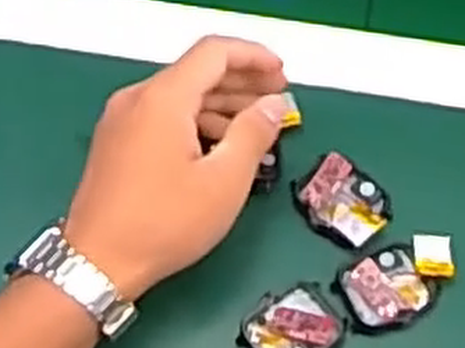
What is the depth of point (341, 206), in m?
0.510
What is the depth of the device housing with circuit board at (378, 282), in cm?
49.5
